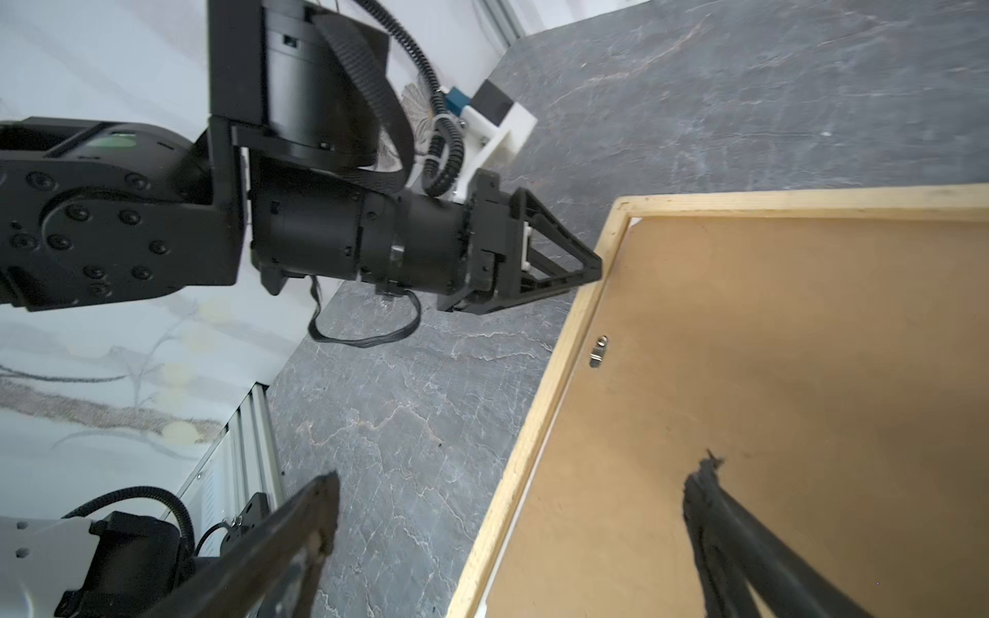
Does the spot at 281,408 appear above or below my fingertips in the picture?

Above

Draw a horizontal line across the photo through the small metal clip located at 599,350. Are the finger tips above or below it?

Below

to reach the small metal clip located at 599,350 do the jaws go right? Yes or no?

Yes

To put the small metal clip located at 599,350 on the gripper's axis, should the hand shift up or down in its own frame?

down

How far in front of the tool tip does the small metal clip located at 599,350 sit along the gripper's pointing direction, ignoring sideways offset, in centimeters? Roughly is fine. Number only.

14

